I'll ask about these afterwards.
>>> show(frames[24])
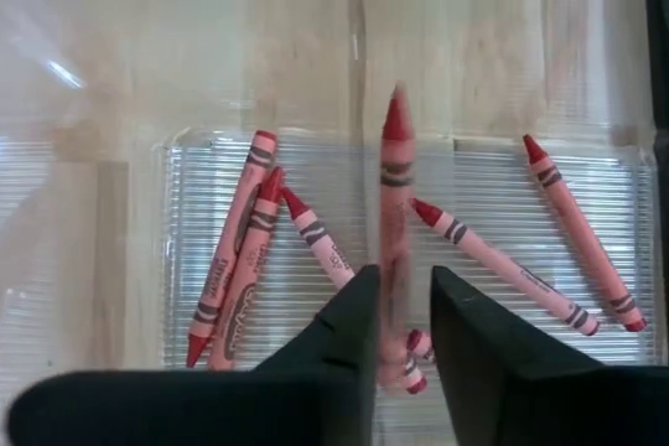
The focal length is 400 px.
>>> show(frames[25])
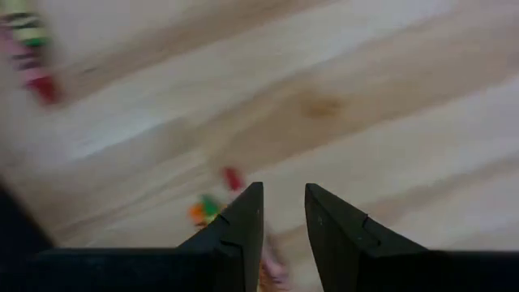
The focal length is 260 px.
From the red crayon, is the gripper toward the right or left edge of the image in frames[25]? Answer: Right.
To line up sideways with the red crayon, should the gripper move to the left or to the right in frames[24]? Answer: Right.
